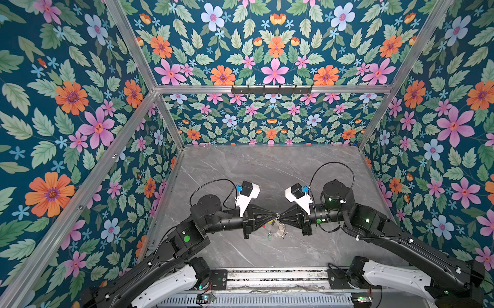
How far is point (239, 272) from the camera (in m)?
0.789
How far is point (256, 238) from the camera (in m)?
0.864
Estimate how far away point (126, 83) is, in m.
0.792
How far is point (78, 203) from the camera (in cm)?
54.5
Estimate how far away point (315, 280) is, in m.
0.765
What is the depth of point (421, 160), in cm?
81.2
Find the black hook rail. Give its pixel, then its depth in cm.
(263, 90), 93.9 cm
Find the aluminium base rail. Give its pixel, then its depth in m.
(300, 287), 0.743 m
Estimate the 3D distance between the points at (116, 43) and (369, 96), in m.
1.172
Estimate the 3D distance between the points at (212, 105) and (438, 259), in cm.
105.3
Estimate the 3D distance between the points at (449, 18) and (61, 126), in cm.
133.4
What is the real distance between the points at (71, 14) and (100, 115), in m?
0.296
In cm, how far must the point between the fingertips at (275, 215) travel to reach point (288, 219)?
5.7
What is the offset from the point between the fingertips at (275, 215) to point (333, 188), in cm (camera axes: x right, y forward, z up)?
14.8, -5.9, 8.8
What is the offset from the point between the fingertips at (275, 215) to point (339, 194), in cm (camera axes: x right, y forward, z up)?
15.4, -8.1, 7.6
